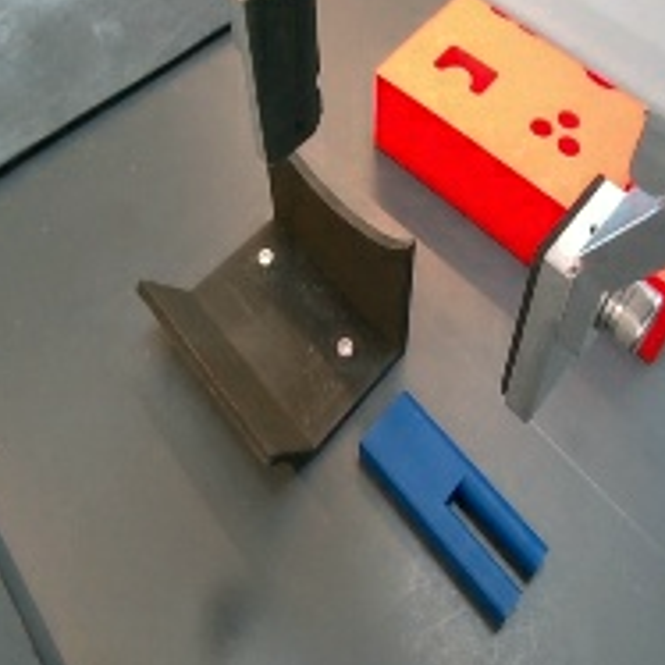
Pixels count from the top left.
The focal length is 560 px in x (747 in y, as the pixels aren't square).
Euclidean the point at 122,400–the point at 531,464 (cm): 24
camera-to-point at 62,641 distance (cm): 28
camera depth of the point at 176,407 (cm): 33
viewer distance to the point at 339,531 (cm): 29
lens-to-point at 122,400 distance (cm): 34
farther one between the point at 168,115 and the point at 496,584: point at 168,115
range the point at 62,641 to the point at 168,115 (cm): 30
